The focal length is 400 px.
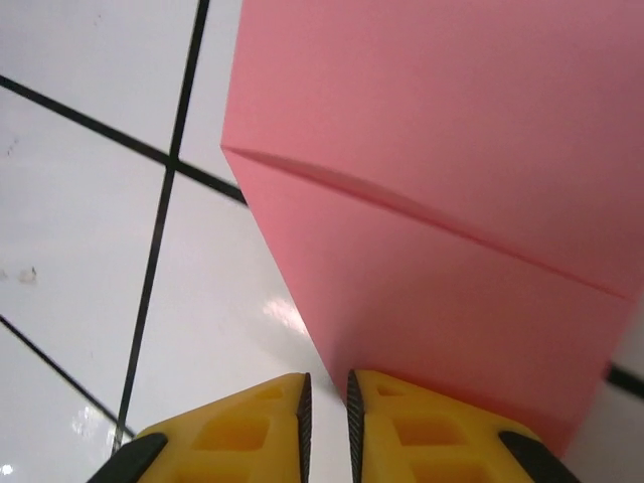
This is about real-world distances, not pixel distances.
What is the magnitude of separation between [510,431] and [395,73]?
69 mm

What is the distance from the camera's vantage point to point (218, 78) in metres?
0.10

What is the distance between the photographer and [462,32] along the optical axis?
0.07 meters

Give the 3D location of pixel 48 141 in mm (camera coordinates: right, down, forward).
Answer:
(-98, -37, 141)

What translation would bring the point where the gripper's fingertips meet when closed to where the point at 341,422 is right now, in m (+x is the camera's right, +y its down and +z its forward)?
(0.003, 0.011, 0.008)

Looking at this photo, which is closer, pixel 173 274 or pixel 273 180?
pixel 273 180

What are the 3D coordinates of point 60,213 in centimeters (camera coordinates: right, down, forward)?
(-9.5, -1.2, 14.4)

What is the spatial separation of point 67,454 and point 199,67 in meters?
0.17

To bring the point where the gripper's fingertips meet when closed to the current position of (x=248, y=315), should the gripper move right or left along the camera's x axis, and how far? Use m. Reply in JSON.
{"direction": "left", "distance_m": 0.023}

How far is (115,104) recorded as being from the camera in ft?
0.40

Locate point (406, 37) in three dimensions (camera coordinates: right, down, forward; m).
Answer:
(0.017, -0.042, 0.079)

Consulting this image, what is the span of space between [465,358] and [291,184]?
0.182 feet

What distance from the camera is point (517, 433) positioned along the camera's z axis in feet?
0.20

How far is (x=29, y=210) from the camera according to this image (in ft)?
0.50

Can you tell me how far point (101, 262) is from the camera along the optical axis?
0.14 m

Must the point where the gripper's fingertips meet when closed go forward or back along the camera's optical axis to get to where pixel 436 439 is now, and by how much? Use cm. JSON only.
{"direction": "back", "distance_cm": 2.1}

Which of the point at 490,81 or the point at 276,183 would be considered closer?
the point at 490,81

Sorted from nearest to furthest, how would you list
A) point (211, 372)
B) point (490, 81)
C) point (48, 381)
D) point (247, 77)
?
1. point (490, 81)
2. point (247, 77)
3. point (211, 372)
4. point (48, 381)

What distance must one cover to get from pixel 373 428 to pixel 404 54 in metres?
0.07

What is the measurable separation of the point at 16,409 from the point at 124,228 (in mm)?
124

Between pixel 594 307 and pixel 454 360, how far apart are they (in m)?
0.03

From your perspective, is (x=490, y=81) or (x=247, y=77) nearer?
(x=490, y=81)

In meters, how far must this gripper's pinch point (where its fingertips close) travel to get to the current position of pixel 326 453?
0.02

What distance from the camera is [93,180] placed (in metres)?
0.13

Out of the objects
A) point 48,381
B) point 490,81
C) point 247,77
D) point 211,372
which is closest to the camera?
point 490,81

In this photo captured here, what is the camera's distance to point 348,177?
0.09 metres

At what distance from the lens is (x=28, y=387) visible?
174mm
